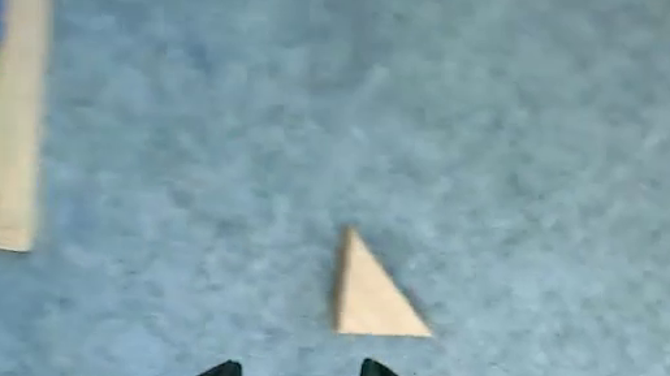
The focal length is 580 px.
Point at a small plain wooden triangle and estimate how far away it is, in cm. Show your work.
Location: (374, 308)
Edges: (334, 323), (391, 280)
Apparent span = sqrt((391 - 334)**2 + (323 - 280)**2) = 71 px
Physical span ~ 2.4 cm
Distance from the camera = focal length * physical span / apparent span = 580 * 2.4 / 71 = 19.6 cm
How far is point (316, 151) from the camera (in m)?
0.18
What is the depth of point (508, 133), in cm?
18.5
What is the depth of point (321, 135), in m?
0.18
